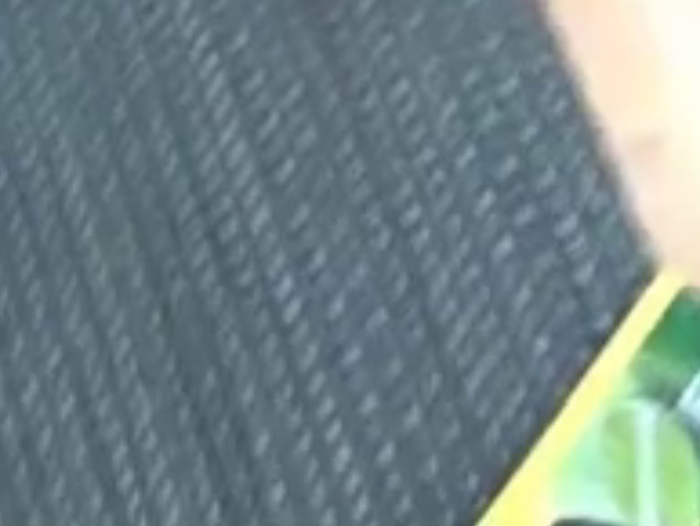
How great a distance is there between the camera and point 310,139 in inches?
9.85

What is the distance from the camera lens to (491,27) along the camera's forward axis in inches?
10.03

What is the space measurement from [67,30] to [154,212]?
0.048 m

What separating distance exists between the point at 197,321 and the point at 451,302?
51 millimetres

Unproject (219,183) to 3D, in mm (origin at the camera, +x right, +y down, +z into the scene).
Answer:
(-28, -16, 249)

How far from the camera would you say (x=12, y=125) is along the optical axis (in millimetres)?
256

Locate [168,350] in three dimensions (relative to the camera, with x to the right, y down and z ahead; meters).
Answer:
(-0.037, 0.018, 0.239)

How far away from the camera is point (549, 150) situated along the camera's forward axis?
0.246 m

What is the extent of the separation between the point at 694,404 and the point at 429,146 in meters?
0.073

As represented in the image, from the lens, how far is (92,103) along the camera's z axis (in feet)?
0.841

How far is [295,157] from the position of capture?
249 mm

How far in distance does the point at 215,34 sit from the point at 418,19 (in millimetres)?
43

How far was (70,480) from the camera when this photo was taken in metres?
0.232

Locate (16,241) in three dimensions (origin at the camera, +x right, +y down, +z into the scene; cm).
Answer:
(-7.1, -0.5, 24.8)

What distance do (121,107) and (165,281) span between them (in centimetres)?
4.1

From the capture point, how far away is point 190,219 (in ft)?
0.809

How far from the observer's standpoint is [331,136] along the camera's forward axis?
250 millimetres
